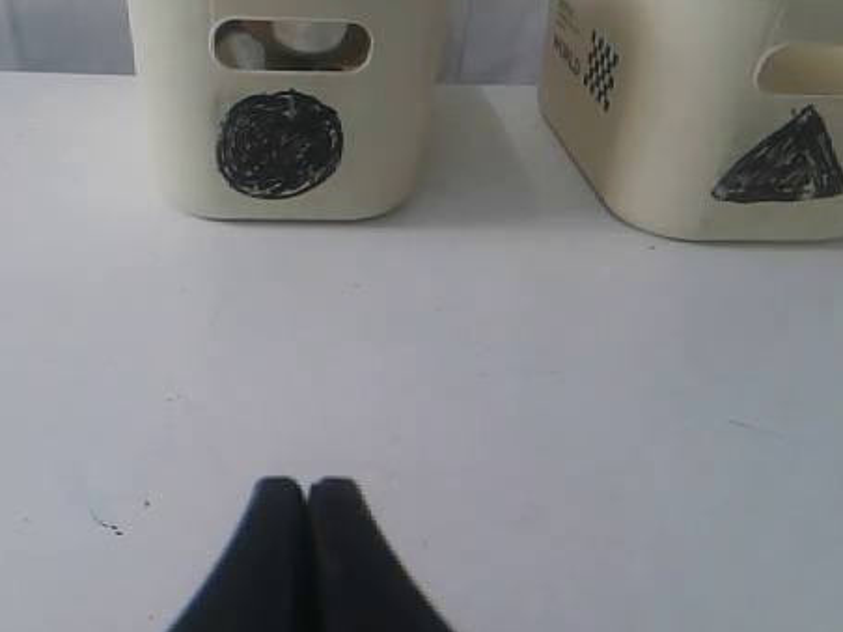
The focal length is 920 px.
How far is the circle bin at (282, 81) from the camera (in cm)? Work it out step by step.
Actual span ≈ 15.4 cm
Opposite edges: (137, 56), (439, 56)
Span in the image = 439 − 137 = 302 px
Distance from the camera = focal length × actual span ÷ span in the image = 920 × 15.4 ÷ 302 = 46.9 cm
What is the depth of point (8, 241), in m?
0.49
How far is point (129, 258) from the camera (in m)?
0.48
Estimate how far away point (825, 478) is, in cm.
36.8
